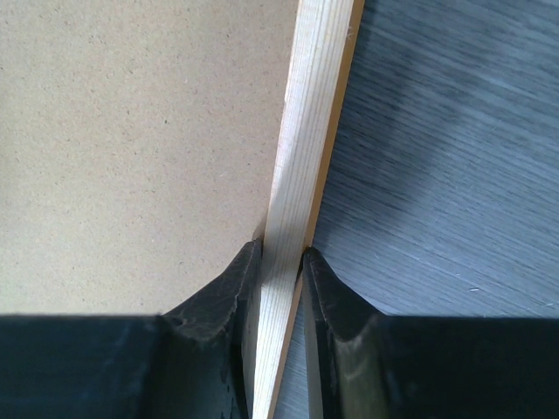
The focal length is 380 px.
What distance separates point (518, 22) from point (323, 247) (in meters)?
0.108

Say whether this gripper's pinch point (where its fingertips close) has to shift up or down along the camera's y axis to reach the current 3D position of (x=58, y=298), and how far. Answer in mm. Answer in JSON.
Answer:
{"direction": "down", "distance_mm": 37}

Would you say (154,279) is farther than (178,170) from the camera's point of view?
Yes

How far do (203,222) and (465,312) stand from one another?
0.124m

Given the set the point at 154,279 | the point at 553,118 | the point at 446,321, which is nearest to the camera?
the point at 446,321

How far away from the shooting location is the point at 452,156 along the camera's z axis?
13.6 centimetres

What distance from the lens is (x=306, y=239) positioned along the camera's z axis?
0.147 metres

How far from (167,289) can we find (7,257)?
10.6cm

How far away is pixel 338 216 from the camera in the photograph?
160 millimetres

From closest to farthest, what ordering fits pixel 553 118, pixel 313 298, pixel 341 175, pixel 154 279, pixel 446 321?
pixel 446 321
pixel 313 298
pixel 553 118
pixel 341 175
pixel 154 279

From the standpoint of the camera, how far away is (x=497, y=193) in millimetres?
137

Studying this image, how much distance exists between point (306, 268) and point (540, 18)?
105 millimetres

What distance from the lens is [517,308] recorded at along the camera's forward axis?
0.155m

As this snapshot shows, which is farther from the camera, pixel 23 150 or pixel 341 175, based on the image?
pixel 23 150

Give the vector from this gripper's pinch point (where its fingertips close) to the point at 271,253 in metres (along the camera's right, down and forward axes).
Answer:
(-0.005, 0.000, 0.002)

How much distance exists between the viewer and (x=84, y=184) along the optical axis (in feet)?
0.606

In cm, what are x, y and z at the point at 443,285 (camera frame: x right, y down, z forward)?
(7.1, 3.3, 16.0)

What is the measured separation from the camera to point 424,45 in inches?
4.86

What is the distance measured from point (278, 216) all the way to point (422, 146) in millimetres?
60

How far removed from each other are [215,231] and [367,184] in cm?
7.2

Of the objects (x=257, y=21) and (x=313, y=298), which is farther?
(x=257, y=21)

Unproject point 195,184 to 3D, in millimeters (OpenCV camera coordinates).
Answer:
(-37, -11, 168)

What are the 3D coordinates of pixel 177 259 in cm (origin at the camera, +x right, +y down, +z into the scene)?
(-5.1, 2.5, 18.9)

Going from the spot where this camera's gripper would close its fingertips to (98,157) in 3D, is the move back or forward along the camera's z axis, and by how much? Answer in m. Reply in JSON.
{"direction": "forward", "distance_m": 0.026}

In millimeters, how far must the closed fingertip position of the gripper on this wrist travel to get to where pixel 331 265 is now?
34

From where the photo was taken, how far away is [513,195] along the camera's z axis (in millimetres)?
136

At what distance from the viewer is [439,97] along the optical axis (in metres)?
0.129
